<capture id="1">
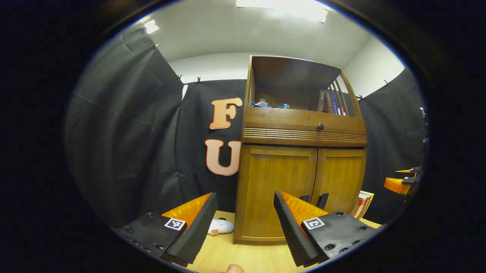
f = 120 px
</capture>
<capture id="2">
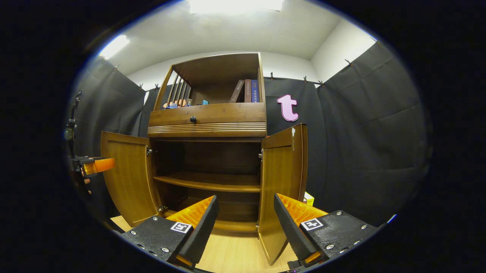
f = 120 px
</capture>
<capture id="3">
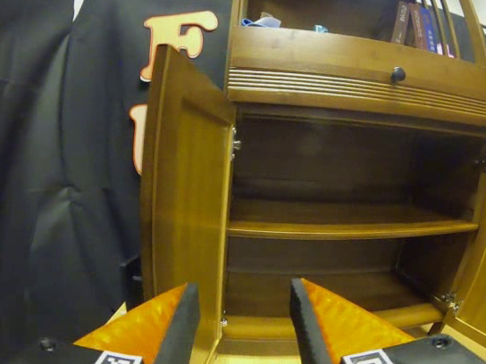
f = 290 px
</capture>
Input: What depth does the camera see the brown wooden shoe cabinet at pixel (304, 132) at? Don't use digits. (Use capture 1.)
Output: thirty-eight centimetres
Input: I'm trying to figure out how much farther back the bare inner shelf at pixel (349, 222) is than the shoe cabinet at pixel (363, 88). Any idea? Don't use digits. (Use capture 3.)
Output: thirteen centimetres
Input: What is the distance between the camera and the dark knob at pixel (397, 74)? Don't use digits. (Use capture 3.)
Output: thirty-nine centimetres
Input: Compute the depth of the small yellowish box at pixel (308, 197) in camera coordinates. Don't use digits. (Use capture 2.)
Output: forty-nine centimetres
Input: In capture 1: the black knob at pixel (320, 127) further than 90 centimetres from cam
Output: nope
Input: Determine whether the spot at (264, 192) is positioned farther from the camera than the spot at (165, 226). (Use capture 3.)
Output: yep
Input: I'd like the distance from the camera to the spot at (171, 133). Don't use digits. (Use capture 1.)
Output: eighty-eight centimetres
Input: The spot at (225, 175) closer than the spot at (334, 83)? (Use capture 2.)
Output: yep
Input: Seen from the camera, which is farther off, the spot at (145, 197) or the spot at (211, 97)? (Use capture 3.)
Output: the spot at (211, 97)
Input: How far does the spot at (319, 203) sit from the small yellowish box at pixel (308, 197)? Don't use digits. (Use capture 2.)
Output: seventy centimetres
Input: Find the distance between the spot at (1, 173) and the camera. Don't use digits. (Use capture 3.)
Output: sixty centimetres
